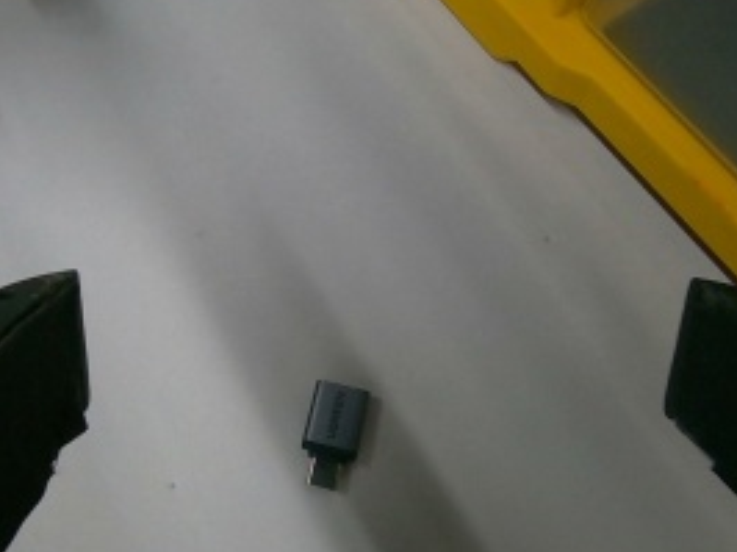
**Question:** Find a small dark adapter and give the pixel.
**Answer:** (x=333, y=425)

